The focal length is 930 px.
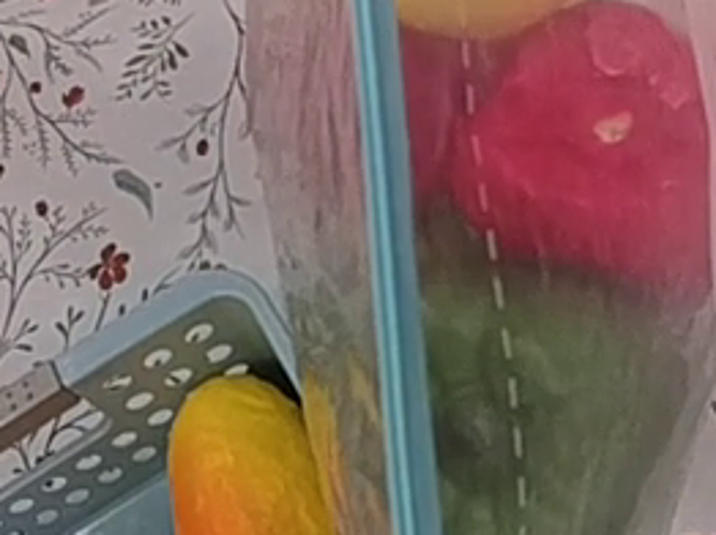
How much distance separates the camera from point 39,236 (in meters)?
0.393

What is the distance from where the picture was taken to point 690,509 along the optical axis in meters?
0.290

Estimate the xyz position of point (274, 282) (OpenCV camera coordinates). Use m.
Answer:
(-0.032, 0.006, 0.358)

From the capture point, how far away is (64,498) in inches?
12.10

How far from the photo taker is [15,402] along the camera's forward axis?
0.262 m

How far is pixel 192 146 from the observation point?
0.395 meters

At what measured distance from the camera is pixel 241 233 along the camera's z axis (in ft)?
1.218

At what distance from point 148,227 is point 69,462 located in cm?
12.0

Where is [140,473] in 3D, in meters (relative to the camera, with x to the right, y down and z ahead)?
(-0.078, 0.073, 0.321)

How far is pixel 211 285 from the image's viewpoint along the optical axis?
265 millimetres

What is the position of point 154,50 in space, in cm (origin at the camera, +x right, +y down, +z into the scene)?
(-9.6, -10.2, 42.5)

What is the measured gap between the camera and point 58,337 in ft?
1.209

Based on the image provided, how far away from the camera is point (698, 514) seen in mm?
288
